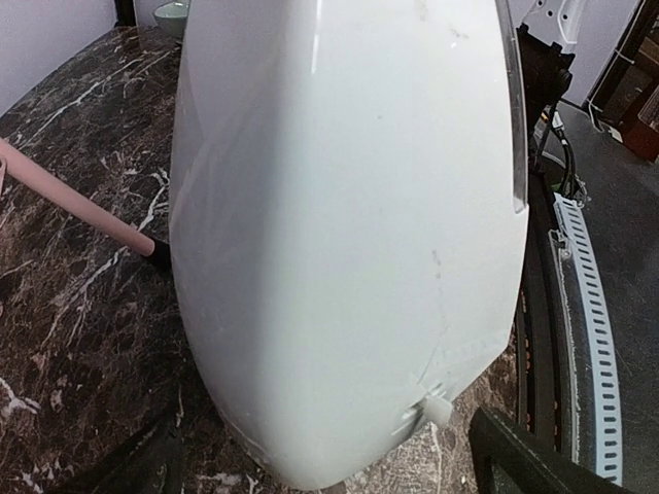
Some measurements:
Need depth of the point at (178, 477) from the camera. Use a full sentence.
The range from the camera to the point at (178, 477) is 8.3 cm.
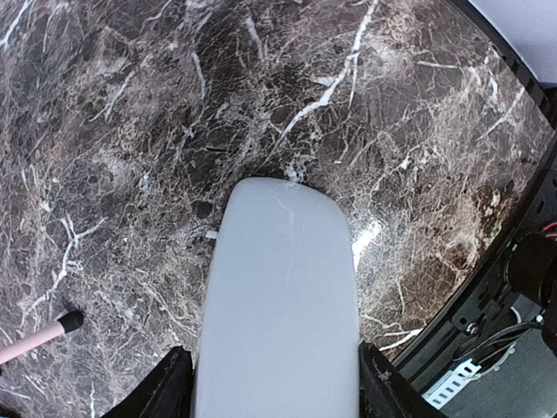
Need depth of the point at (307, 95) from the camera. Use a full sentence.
The range from the camera to the point at (307, 95) is 22.1 cm.
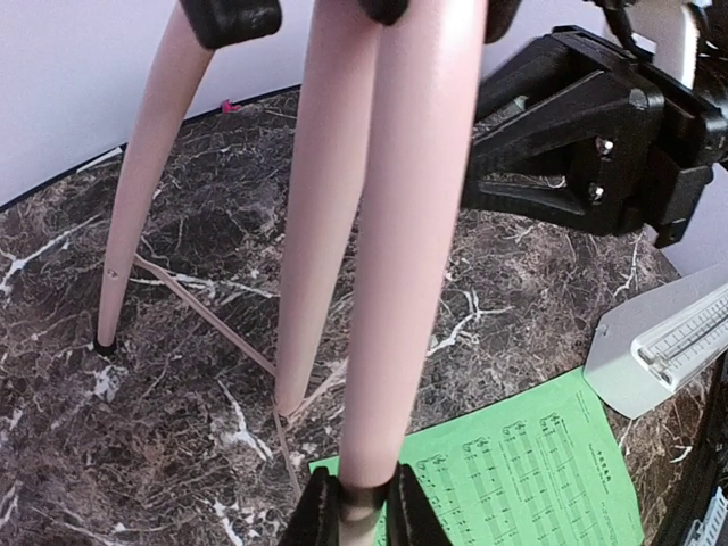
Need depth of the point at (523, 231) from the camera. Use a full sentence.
The range from the camera to the point at (523, 231) is 43.8 cm.
